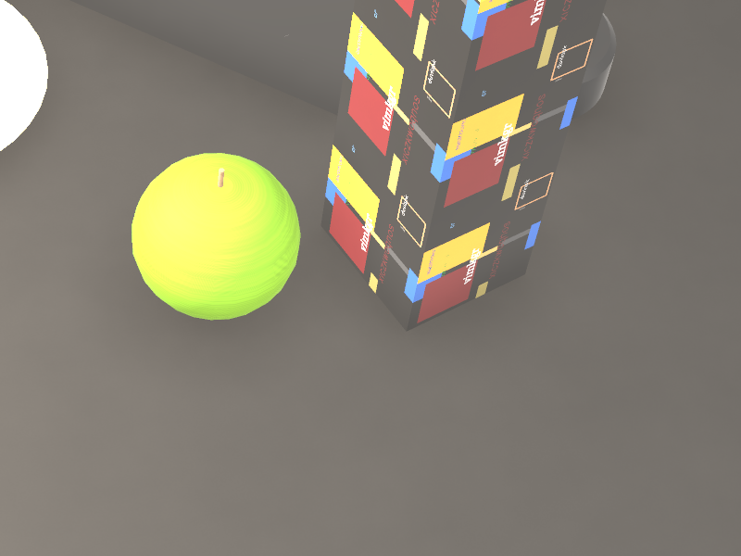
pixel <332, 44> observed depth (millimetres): 905
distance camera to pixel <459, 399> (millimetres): 837
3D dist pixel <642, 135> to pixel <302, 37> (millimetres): 190
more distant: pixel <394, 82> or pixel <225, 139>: pixel <225, 139>
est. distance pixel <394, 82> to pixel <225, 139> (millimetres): 170
